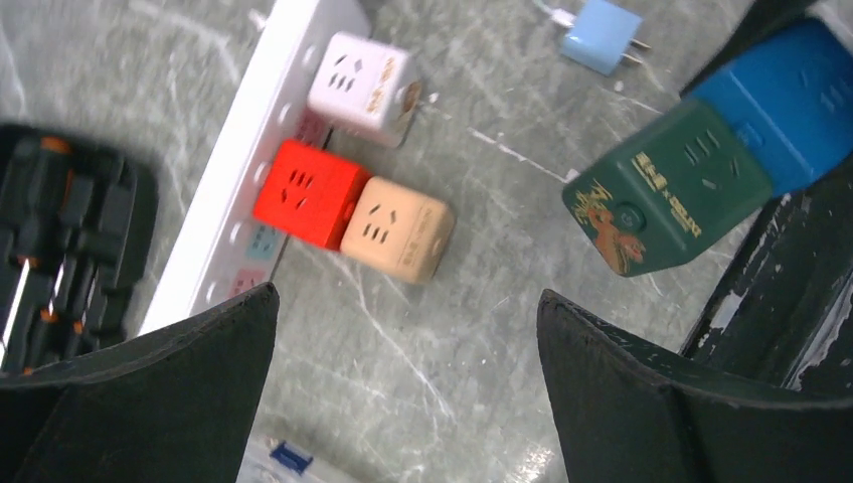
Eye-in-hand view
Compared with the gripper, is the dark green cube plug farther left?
Nope
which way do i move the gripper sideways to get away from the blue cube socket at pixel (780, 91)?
left
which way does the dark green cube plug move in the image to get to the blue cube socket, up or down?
up
